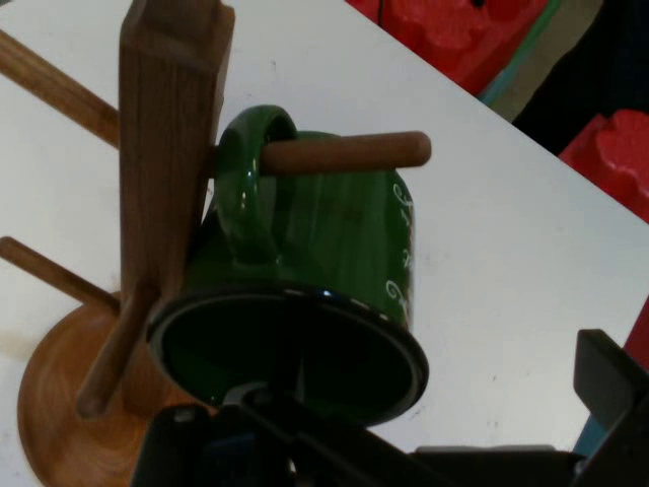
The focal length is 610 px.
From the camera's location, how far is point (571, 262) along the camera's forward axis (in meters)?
0.56

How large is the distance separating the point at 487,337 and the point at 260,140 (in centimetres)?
37.2

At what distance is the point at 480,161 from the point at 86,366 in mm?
393

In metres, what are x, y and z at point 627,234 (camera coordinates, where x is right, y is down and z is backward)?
(0.288, -0.008, -0.591)

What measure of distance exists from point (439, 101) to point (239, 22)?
214 millimetres

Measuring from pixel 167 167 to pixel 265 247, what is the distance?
34 millimetres

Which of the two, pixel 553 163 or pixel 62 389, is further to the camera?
pixel 553 163

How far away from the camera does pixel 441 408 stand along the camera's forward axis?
45.5 cm

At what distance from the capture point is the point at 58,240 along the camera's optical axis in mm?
448

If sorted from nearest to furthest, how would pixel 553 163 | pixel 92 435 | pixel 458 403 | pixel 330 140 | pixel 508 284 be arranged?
pixel 330 140
pixel 92 435
pixel 458 403
pixel 508 284
pixel 553 163

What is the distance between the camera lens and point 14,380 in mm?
394

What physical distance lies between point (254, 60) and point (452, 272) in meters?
0.28

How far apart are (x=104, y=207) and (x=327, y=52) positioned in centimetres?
28.0

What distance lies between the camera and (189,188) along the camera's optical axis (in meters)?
0.17

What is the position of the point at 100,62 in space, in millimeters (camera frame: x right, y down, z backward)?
(-196, -158, -541)

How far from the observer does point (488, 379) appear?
47.7 cm

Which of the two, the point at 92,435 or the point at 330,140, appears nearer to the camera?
the point at 330,140

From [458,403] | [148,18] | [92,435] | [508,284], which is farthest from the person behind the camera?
[508,284]

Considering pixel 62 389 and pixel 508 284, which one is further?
pixel 508 284

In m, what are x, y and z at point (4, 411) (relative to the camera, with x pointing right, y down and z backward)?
(-0.199, 0.105, -0.384)

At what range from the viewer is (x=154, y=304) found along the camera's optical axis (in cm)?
22.5

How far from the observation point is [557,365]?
1.635 feet

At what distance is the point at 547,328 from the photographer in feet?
1.69
